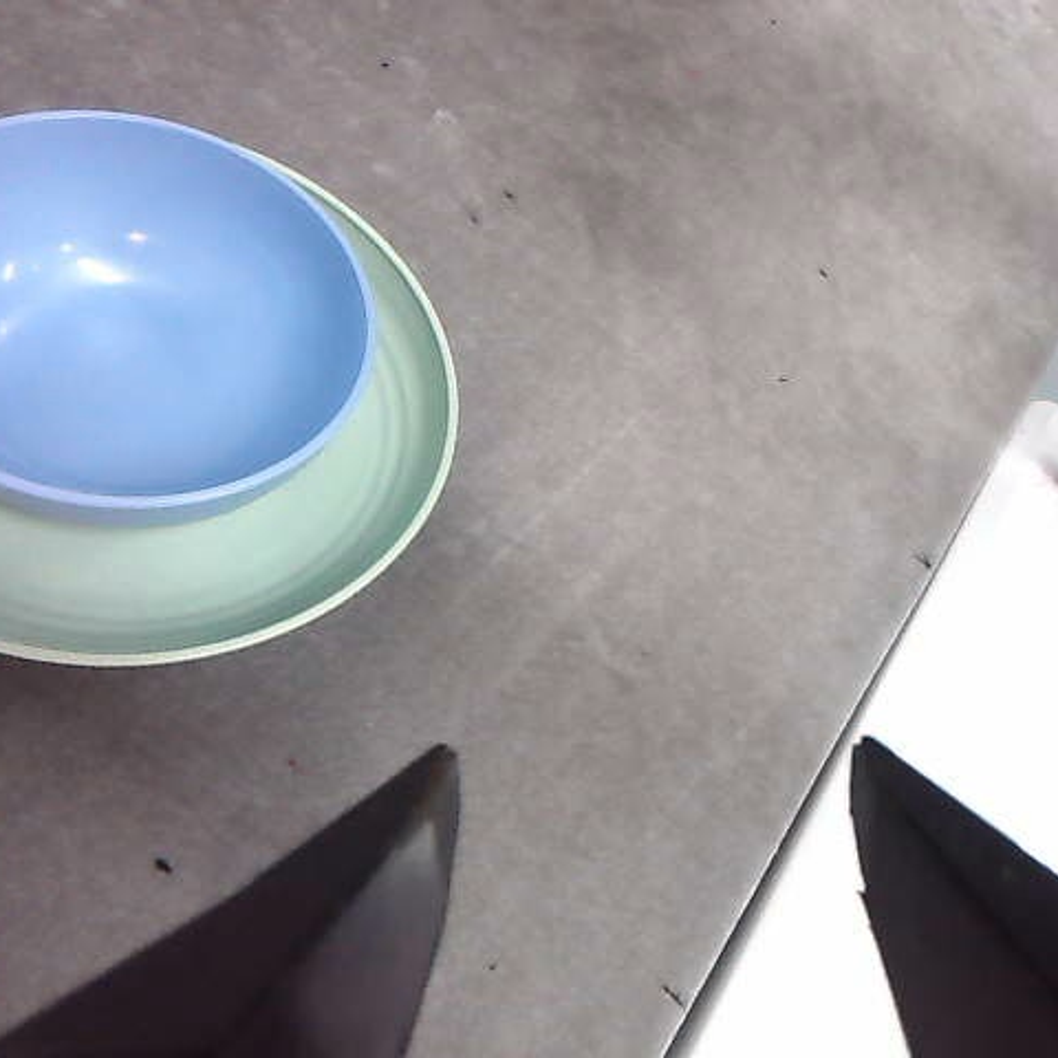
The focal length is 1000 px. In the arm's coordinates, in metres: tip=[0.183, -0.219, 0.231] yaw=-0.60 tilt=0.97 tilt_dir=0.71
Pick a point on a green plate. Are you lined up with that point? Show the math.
Green plate: at (47, 589)
Where the gripper would land if lowered straight down: (409, 999)
Gap right in the picture ≈ -0.111 m
Gap up in the picture ≈ 0.086 m
Picture right, in the arm's axes = (cos(yaw), sin(yaw)) = (cos(-0.60), sin(-0.60)) = (0.825, -0.565)
Picture up, in the arm's axes = (-sin(yaw), cos(yaw)) = (0.565, 0.825)
Move = gap right × picture right + gap up × picture up = -0.111 × (0.825, -0.565) + 0.086 × (0.565, 0.825) = (-0.043, 0.134) m
Goal = tip + move = (0.183, -0.219) + (-0.043, 0.134) = (0.140, -0.085) m
Length of the move = √((-0.043)² + 0.134²) = 0.141 m
Lined up (within 0.02 m)? 0.141 ≥ 0.02, so no
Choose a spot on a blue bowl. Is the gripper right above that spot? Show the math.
Blue bowl: at (159, 307)
Where the gripper would land if lowered straight down: (409, 999)
Gap right in the picture ≈ -0.107 m
Gap up in the picture ≈ 0.183 m
Picture right, in the arm's axes = (cos(yaw), sin(yaw)) = (cos(-0.60), sin(-0.60)) = (0.825, -0.565)
Picture up, in the arm's axes = (-sin(yaw), cos(yaw)) = (0.565, 0.825)
Move = gap right × picture right + gap up × picture up = -0.107 × (0.825, -0.565) + 0.183 × (0.565, 0.825) = (0.015, 0.211) m
Goal = tip + move = (0.183, -0.219) + (0.015, 0.211) = (0.198, -0.008) m
Length of the move = √(0.015² + 0.211²) = 0.212 m
Lined up (within 0.02 m)? 0.212 ≥ 0.02, so no
